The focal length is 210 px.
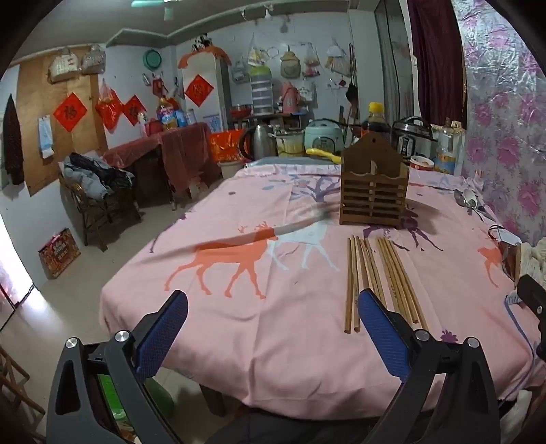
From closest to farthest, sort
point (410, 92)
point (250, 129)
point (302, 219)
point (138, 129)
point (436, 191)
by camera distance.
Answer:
point (302, 219) < point (436, 191) < point (250, 129) < point (410, 92) < point (138, 129)

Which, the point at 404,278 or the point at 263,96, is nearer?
the point at 404,278

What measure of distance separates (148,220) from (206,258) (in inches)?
69.03

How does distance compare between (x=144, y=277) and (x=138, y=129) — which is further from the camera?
(x=138, y=129)

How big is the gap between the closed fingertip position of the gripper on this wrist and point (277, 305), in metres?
0.161

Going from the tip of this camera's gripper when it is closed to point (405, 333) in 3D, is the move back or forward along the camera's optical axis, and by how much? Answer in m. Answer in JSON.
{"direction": "back", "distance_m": 0.064}

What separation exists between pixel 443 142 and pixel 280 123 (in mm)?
1755

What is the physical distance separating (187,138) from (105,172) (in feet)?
2.731

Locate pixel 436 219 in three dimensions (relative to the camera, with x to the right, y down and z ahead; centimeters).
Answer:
(41.0, -3.2, 41.3)

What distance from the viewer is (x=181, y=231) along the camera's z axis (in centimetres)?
46.7

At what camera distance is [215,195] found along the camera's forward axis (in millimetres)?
644

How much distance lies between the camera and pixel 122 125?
1.794 m

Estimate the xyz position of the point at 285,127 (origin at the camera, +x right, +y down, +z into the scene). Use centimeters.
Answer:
(12.6, -117.6, 214.1)

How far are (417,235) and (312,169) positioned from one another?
0.486 meters

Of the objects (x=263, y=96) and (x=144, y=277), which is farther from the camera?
(x=263, y=96)

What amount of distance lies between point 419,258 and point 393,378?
23.6 cm

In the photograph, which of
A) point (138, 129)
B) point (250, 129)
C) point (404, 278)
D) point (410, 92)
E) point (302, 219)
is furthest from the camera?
point (138, 129)

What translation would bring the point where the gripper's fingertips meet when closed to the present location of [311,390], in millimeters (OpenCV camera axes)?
(39, 133, 44)

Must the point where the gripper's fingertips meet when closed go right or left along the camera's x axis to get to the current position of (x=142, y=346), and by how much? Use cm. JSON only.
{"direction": "left", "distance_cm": 5.2}

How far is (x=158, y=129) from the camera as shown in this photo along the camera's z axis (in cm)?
143.5

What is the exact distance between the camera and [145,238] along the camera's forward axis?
1491 millimetres

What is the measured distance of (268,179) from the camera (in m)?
0.725

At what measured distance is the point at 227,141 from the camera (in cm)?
203.5

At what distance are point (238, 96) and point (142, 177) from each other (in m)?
1.606

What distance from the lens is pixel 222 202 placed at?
59.0cm

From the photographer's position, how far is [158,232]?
156.5 cm

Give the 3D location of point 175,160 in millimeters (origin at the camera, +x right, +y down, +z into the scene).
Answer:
(-864, -629, 1621)
